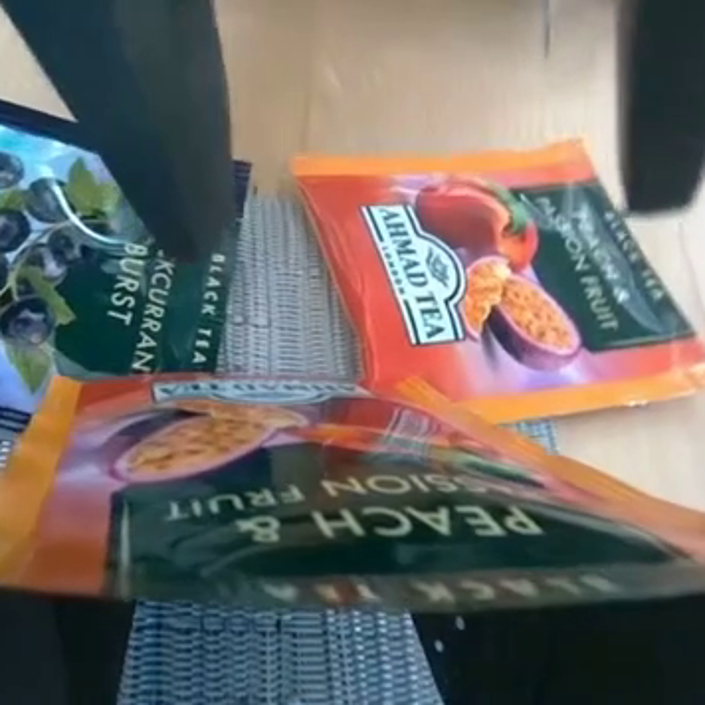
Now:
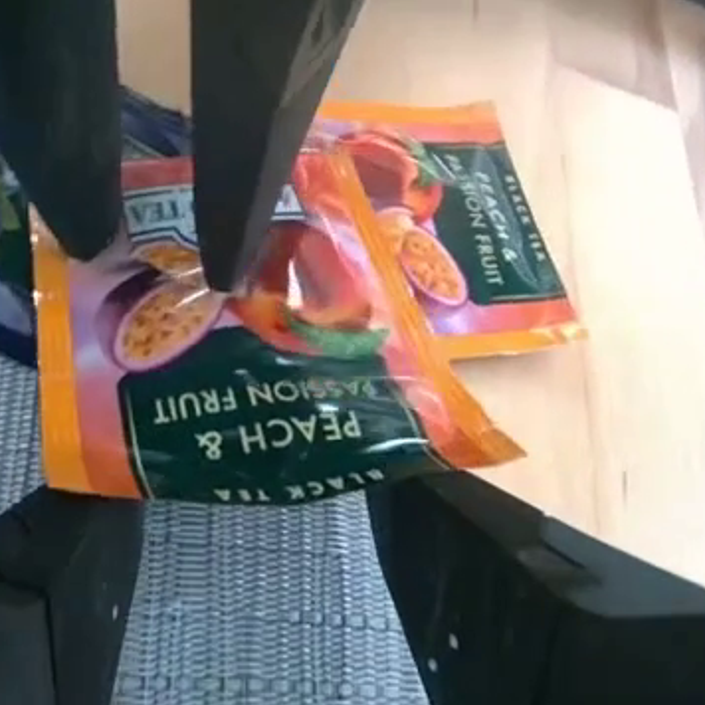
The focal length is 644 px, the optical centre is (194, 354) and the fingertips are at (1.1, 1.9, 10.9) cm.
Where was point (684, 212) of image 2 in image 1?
out of view
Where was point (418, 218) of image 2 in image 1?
[516, 266]
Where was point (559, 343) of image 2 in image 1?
[695, 388]
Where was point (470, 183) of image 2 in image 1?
[567, 224]
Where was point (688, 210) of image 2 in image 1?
out of view
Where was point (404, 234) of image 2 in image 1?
[503, 283]
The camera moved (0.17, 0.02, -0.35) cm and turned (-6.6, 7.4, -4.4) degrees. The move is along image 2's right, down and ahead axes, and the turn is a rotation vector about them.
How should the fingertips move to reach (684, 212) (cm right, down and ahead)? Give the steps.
In image 1: out of view, so can't triangulate
Depth: about 17.6 cm
Right of the camera: about 13.6 cm
Down from the camera: about -3.9 cm
From the fingertips = (right, down, depth) - fingertips = (13.6, -3.9, 17.6) - (1.1, 1.9, 10.9) = (12.5, -5.8, 6.7) cm
Between the fingers? no
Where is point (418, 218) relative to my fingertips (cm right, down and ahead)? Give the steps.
In image 1: (516, 266)
Lens distortion: small
Corrected for the turn = (516, 266) rotated by (6.6, -7.4, 4.4) degrees = (431, 217)
Parallax in x = 431 - 418 = 13 px
Pixels from centre = 431 - 194 = 237 px
Depth = (focal length * move right - pixels from centre * move ahead) / parallax = (644 * 0.17 - 237 * (-0.35)) / 13 = (109.48 - (-82.95)) / 13 = 192.43 / 13 = 14.8 cm
Right of the camera = (x - centre x) * depth / focal length = (418 - 194) * 14.8 / 644 = 5.1 cm
Down from the camera = (y - centre y) * depth / focal length = (218 - 354) * 14.8 / 644 = -3.1 cm
From the fingertips = (right, down, depth) - fingertips = (5.1, -3.1, 14.8) - (1.1, 1.9, 10.9) = (4.0, -5.0, 3.9) cm
Between the fingers? no
